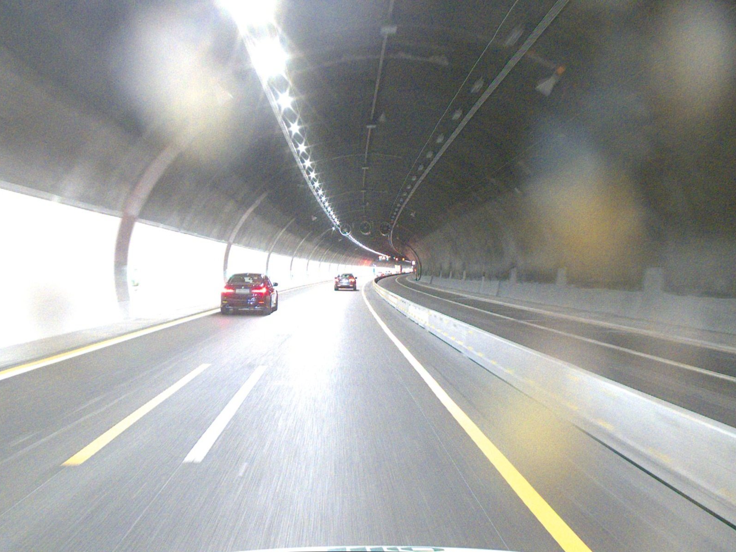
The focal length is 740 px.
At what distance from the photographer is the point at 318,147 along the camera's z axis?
3866cm

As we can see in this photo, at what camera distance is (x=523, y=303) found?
1403 inches

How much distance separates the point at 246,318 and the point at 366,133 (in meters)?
14.5

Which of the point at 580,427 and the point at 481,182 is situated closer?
the point at 580,427

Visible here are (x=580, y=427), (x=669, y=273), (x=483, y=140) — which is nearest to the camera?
(x=580, y=427)

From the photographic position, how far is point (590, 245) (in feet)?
97.7

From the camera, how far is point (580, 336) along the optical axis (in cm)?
1849

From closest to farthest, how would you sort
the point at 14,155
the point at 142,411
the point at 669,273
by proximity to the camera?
the point at 142,411
the point at 14,155
the point at 669,273

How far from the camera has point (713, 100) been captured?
1697 centimetres

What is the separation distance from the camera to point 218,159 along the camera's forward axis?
1113 inches

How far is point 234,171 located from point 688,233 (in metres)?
18.8

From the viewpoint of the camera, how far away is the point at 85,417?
7.86 m

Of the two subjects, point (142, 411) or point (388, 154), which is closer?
point (142, 411)

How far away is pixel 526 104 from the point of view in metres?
25.2

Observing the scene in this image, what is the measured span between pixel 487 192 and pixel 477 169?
296cm

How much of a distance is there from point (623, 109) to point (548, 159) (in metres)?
8.05

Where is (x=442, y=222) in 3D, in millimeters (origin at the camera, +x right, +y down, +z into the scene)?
(6354, -4345, 63725)

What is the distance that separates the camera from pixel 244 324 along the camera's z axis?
2167 cm

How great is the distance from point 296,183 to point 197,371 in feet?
119

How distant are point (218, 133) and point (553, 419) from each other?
19.8 metres

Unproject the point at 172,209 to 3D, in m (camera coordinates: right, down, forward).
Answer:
(-7.27, -2.38, 27.39)

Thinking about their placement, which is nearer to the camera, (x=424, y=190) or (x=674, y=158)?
(x=674, y=158)

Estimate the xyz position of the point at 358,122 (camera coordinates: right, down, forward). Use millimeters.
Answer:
(-458, -6733, 34087)
